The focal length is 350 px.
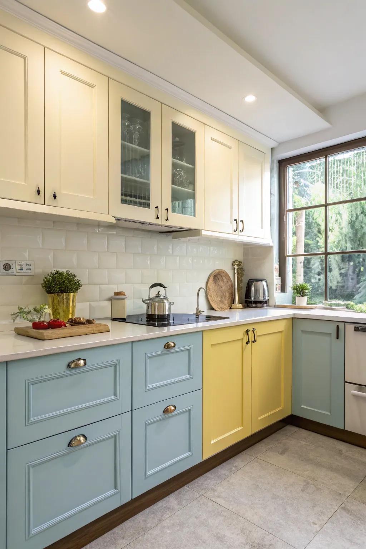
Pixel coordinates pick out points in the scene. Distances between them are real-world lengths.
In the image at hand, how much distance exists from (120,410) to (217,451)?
33.4 inches

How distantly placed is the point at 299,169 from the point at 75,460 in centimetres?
311

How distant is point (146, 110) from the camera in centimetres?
220

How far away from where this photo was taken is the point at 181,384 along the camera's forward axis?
1925 mm

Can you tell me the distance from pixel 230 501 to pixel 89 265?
1.57m

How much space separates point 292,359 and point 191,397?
3.89ft

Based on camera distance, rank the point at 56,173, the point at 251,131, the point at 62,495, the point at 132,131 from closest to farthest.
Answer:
the point at 62,495, the point at 56,173, the point at 132,131, the point at 251,131

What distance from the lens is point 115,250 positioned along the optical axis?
242cm

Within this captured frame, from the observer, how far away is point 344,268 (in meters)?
3.09

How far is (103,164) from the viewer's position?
77.4 inches

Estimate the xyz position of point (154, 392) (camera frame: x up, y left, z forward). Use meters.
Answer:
(-0.59, 0.14, 1.79)

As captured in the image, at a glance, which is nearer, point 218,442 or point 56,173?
point 56,173

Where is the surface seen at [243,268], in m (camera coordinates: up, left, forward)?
(0.06, -0.62, 3.62)

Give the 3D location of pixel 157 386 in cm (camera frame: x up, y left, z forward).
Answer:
(-57, 13, 180)

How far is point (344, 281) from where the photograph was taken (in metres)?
3.08

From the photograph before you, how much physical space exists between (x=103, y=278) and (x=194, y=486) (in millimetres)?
1357

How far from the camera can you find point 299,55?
7.64 ft

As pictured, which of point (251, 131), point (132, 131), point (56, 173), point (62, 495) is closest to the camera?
point (62, 495)

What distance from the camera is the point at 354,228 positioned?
10.0 feet

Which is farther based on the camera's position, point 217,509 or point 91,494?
point 217,509

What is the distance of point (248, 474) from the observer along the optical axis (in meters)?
2.14

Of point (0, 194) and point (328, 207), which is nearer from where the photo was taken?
point (0, 194)

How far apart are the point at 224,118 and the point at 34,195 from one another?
172cm
